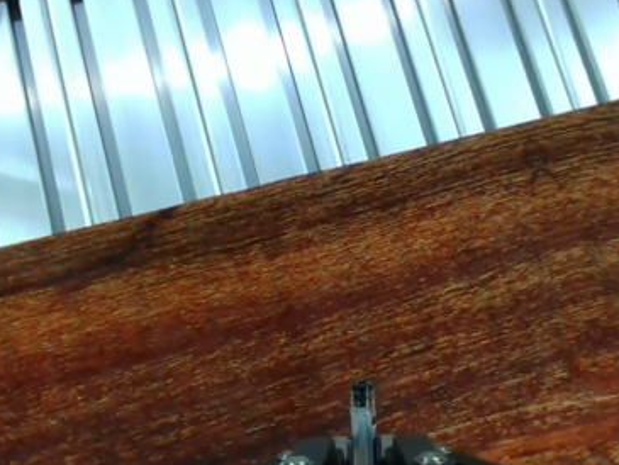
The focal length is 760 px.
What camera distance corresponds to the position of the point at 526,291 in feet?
1.551

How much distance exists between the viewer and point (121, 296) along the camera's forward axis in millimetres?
474

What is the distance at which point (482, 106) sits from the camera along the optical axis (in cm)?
50.6

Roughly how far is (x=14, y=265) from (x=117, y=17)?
0.577 ft

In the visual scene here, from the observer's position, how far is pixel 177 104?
507 mm

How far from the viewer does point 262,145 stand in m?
0.500

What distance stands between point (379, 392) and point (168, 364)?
0.416 feet

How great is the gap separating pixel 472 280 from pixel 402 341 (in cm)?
5.9

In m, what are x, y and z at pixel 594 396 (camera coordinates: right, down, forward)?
(0.174, 0.100, 0.455)

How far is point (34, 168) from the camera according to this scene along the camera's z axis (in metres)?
0.497

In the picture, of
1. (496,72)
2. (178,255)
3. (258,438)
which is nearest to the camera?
(258,438)

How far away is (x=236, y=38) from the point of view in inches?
20.47

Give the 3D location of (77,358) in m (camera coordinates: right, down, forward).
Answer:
(-0.137, 0.075, 0.464)

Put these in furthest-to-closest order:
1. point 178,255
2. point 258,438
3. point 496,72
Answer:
point 496,72
point 178,255
point 258,438

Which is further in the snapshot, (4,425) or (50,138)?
(50,138)

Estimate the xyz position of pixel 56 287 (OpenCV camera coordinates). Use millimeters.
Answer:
(-152, 33, 475)

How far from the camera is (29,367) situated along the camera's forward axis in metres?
0.463

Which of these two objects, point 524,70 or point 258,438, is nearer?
point 258,438

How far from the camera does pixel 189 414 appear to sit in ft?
1.492

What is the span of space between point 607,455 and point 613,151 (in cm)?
19.5

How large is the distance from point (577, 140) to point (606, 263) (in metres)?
0.085

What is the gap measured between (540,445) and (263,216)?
0.220 metres
